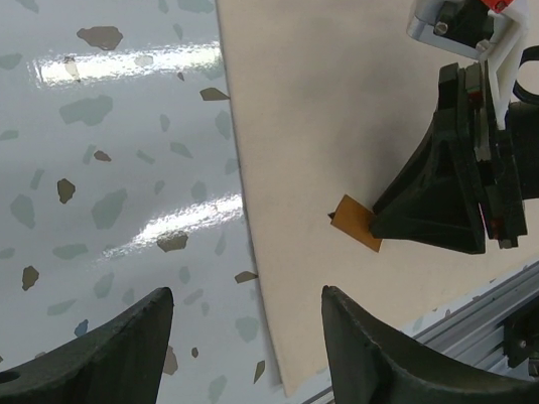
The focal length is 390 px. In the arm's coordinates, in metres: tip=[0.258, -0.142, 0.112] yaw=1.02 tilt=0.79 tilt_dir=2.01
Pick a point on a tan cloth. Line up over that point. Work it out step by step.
Tan cloth: pixel (333, 91)
Going straight down, the gripper lands at: (171, 235)
Offset right in the picture: about 0.116 m
Offset up in the picture: about 0.090 m
Picture right, in the arm's axes = (cos(yaw), sin(yaw)) = (cos(1.02), sin(1.02)) = (0.523, 0.852)
Picture up, in the arm's axes = (-sin(yaw), cos(yaw)) = (-0.852, 0.523)
Move = offset right * picture right + offset up * picture up = 0.116 * (0.523, 0.852) + 0.090 * (-0.852, 0.523) = (-0.016, 0.146) m
Goal = tip + move = (0.258, -0.142) + (-0.016, 0.146) = (0.242, 0.004) m
Length of the move = sqrt((-0.016)^2 + 0.146^2) = 0.147 m
Lined up to begin with (within 0.02 m)? 0.147 >= 0.02, so no
